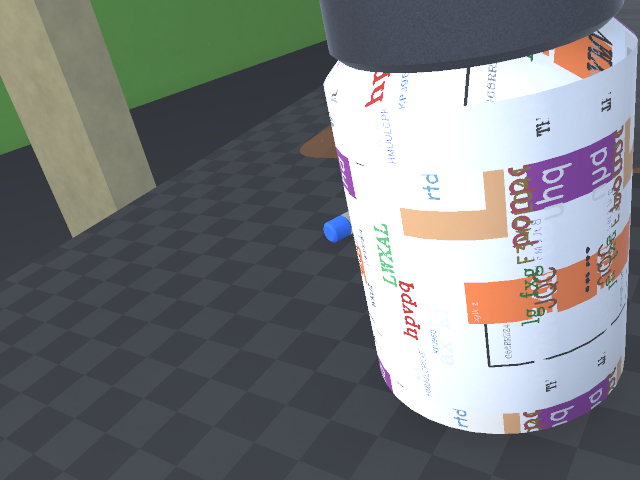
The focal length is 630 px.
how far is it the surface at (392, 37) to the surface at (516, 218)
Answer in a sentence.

The direct distance between the surface at (392, 37) and the surface at (516, 218) works out to 3.9 centimetres.

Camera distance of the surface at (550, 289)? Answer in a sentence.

The surface at (550, 289) appears at a camera distance of 12.1 centimetres.

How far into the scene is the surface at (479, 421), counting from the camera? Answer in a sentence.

The range from the camera to the surface at (479, 421) is 13.9 centimetres.

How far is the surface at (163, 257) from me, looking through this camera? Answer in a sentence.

From the viewpoint of this photo, the surface at (163, 257) is 26.2 centimetres away.

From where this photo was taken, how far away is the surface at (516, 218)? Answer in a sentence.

From the look of it, the surface at (516, 218) is 11.3 centimetres from the camera.

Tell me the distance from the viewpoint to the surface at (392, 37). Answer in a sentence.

The camera is separated from the surface at (392, 37) by 10.5 centimetres.

